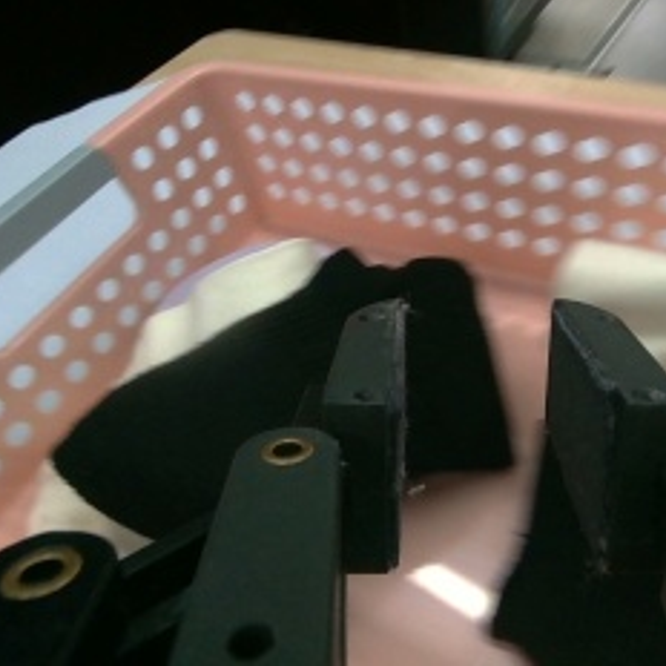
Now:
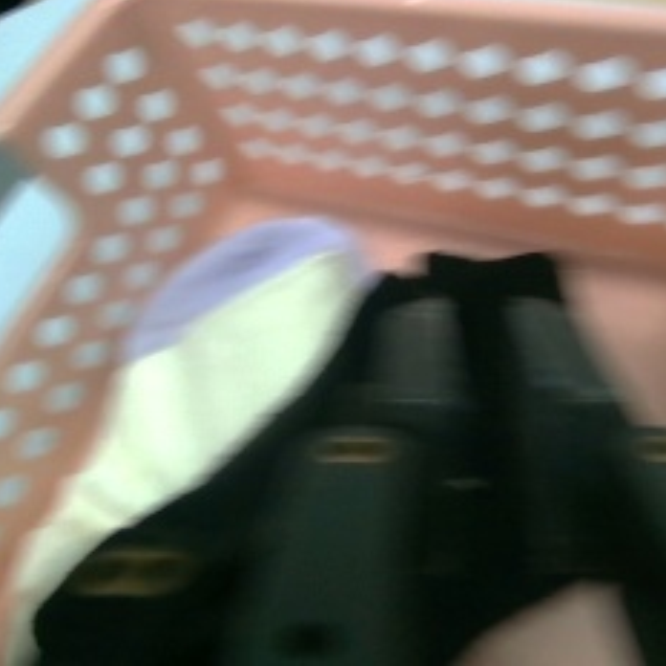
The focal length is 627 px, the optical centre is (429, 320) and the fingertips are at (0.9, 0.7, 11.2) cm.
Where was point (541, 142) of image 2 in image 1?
[470, 187]
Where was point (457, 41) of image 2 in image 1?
[412, 112]
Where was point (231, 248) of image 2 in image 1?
[240, 253]
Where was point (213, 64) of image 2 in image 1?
[251, 123]
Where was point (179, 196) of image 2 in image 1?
[212, 216]
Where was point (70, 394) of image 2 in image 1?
[110, 340]
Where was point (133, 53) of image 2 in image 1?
[199, 109]
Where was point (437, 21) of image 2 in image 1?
[400, 97]
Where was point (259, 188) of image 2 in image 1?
[273, 223]
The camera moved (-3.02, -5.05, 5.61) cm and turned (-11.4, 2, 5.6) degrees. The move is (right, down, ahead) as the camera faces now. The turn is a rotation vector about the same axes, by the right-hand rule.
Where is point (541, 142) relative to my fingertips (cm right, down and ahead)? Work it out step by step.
Match in image 1: (470, 187)
Lens distortion: small
Corrected for the turn = (470, 187) rotated by (11.4, -2, -5.6) degrees = (430, 47)
Parallax in x = 430 - 541 = -111 px
Pixels from centre = 430 - 429 = 1 px
Depth = (focal length * move right - pixels from centre * move ahead) / parallax = (627 * (-3.02) - 1 * 5.61) / (-111) = (-1893.54 - 5.61) / (-111) = -1899.15 / (-111) = 17.1 cm
Right of the camera = (x - centre x) * depth / focal length = (541 - 429) * 17.1 / 627 = 3.1 cm
Down from the camera = (y - centre y) * depth / focal length = (142 - 320) * 17.1 / 627 = -4.9 cm
Offset = (right, down, depth) - fingertips = (3.1, -4.9, 17.1) - (0.9, 0.7, 11.2) = (2.2, -5.6, 5.9) cm
Is that point where the fingertips would close? no
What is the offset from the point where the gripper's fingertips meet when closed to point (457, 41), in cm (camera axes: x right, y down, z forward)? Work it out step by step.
Match in image 1: (412, 112)
Lens distortion: small
Corrected for the turn = (412, 112) rotated by (11.4, -2, -5.6) degrees = (359, -35)
Parallax in x = 359 - 457 = -98 px
Pixels from centre = 359 - 429 = -70 px
Depth = (focal length * move right - pixels from centre * move ahead) / parallax = (627 * (-3.02) - (-70) * 5.61) / (-98) = (-1893.54 - (-392.7)) / (-98) = -1500.84 / (-98) = 15.3 cm
Right of the camera = (x - centre x) * depth / focal length = (457 - 429) * 15.3 / 627 = 0.7 cm
Down from the camera = (y - centre y) * depth / focal length = (41 - 320) * 15.3 / 627 = -6.8 cm
Offset = (right, down, depth) - fingertips = (0.7, -6.8, 15.3) - (0.9, 0.7, 11.2) = (-0.2, -7.5, 4.1) cm
Is that point where the fingertips would close? no
